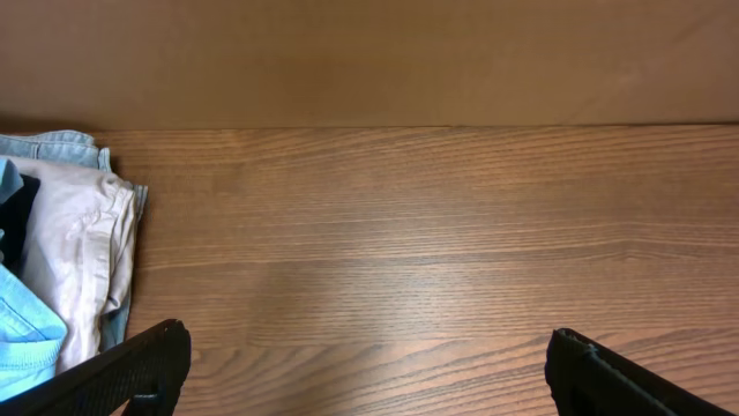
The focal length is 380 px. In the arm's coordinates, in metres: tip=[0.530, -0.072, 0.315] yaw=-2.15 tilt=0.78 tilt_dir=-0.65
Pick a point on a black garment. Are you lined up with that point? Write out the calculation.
Black garment: at (24, 202)
Where the gripper would land, going straight down: (345, 333)
Gap right in the picture ≈ -0.289 m
Gap up in the picture ≈ 0.106 m
Picture right, in the arm's axes = (cos(yaw), sin(yaw)) = (cos(-2.15), sin(-2.15)) = (-0.547, -0.837)
Picture up, in the arm's axes = (-sin(yaw), cos(yaw)) = (0.837, -0.547)
Move = gap right × picture right + gap up × picture up = -0.289 × (-0.547, -0.837) + 0.106 × (0.837, -0.547) = (0.247, 0.184) m
Target = tip + move = (0.530, -0.072) + (0.247, 0.184) = (0.777, 0.112) m
Distance to move = √(0.247² + 0.184²) = 0.308 m
Lined up (within 0.02 m)? 0.308 ≥ 0.02, so no
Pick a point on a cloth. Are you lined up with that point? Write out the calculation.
Cloth: at (75, 264)
Where the gripper would land, going straight down: (345, 333)
Gap right in the picture ≈ -0.233 m
Gap up in the picture ≈ 0.053 m
Picture right, in the arm's axes = (cos(yaw), sin(yaw)) = (cos(-2.15), sin(-2.15)) = (-0.547, -0.837)
Picture up, in the arm's axes = (-sin(yaw), cos(yaw)) = (0.837, -0.547)
Move = gap right × picture right + gap up × picture up = -0.233 × (-0.547, -0.837) + 0.053 × (0.837, -0.547) = (0.172, 0.166) m
Target = tip + move = (0.530, -0.072) + (0.172, 0.166) = (0.702, 0.094) m
Distance to move = √(0.172² + 0.166²) = 0.239 m
Lined up (within 0.02 m)? 0.239 ≥ 0.02, so no
